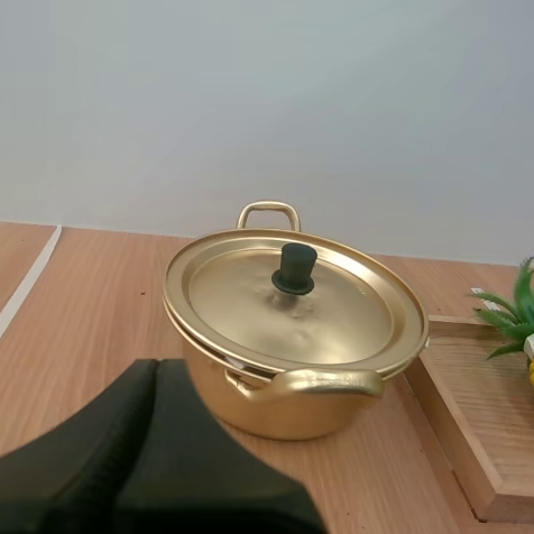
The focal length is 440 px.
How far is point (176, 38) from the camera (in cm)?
39.5
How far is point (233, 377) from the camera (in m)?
0.236
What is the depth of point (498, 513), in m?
0.237
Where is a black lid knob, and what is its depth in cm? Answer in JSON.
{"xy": [293, 279], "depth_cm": 27.5}
